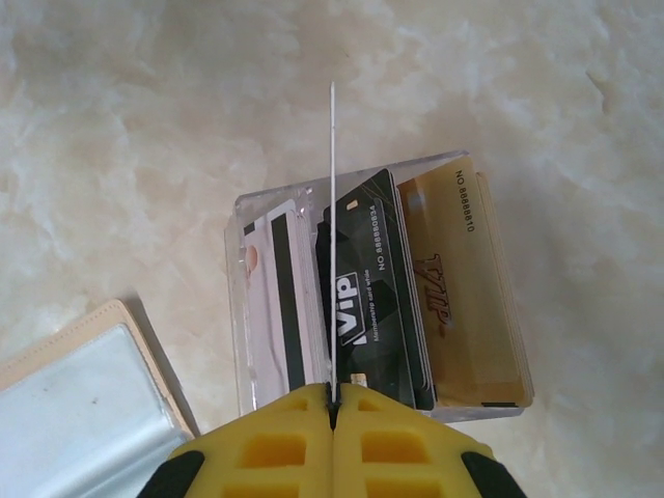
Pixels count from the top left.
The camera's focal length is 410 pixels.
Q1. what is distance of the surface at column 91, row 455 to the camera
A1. The camera is separated from the surface at column 91, row 455 by 19.5 cm.

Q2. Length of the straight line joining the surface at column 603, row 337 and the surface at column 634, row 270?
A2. The surface at column 634, row 270 lies at a distance from the surface at column 603, row 337 of about 4.1 cm.

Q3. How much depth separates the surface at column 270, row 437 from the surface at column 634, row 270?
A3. The additional distance from the camera to the surface at column 634, row 270, beyond the surface at column 270, row 437, is 14.5 cm.

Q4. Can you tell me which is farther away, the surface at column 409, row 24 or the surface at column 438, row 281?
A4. Of the surface at column 409, row 24 and the surface at column 438, row 281, the more distant from the viewpoint is the surface at column 409, row 24.

